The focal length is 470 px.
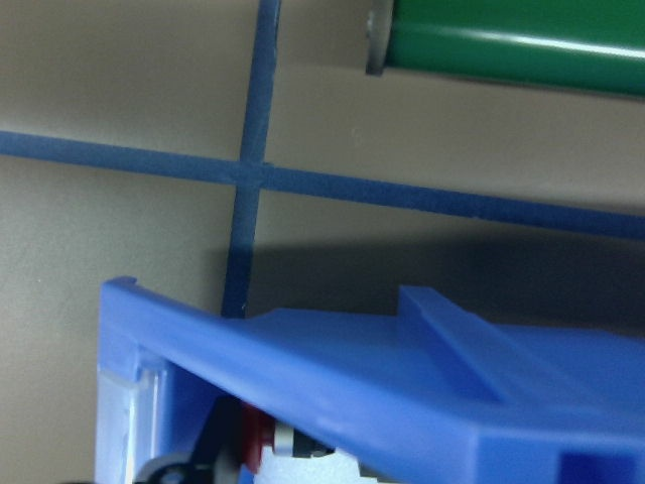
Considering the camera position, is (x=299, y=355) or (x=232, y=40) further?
(x=232, y=40)

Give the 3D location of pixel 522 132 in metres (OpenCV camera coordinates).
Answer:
(0.081, -0.046, 0.192)

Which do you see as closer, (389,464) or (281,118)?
(389,464)

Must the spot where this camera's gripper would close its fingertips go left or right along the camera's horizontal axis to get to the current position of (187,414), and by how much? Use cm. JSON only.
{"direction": "left", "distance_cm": 5.3}

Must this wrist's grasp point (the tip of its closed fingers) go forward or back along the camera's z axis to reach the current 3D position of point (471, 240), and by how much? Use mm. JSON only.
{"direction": "forward", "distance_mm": 34}

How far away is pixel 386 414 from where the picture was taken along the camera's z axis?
0.225 feet

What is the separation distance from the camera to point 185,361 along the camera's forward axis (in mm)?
111

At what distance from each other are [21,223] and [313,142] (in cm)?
12.8

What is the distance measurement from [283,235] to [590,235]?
12.7 centimetres

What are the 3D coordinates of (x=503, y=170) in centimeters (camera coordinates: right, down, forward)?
(7.3, -3.0, 19.3)

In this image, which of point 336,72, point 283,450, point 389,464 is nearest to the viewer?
point 389,464

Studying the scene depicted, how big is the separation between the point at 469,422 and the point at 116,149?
0.182 meters

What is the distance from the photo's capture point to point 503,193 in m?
0.193

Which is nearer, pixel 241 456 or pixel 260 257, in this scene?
pixel 241 456

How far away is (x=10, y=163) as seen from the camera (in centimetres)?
19.6

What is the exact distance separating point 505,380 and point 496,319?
4.50 inches

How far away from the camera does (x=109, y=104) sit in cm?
19.4

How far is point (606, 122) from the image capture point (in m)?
0.191

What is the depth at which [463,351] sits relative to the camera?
0.107 meters

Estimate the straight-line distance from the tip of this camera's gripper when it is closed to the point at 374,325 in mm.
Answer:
31

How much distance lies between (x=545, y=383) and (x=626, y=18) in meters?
0.099

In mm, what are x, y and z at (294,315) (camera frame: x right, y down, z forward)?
(-12, 28, 184)

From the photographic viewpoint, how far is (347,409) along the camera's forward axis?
7.4 centimetres

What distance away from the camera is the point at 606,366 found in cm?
14.1

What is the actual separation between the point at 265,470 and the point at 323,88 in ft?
0.475

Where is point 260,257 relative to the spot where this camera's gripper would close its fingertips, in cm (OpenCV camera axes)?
(-4.0, -5.2, 3.6)

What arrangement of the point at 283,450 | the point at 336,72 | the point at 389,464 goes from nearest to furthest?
1. the point at 389,464
2. the point at 283,450
3. the point at 336,72
